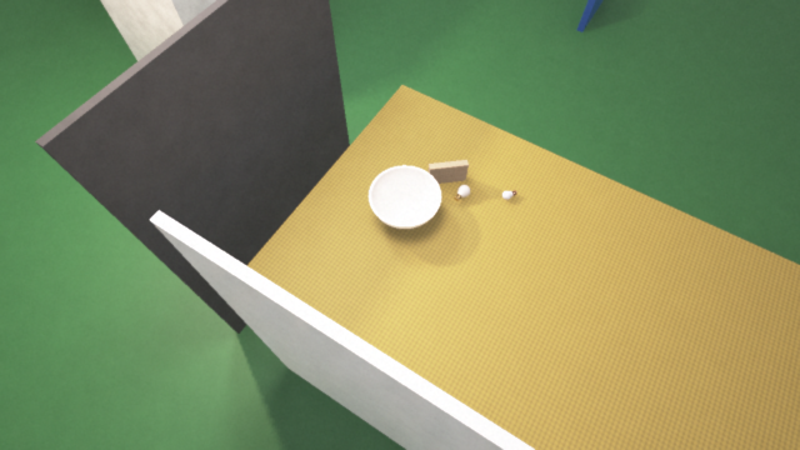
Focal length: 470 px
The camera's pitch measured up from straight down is 29 deg.
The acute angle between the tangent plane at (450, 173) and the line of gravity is 2 deg.
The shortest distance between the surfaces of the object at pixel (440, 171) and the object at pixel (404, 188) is 1.3 cm.
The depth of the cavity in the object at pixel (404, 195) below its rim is 6.5 cm.
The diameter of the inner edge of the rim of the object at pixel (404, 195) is 15.6 cm.
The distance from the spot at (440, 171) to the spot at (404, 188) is 9.6 cm.
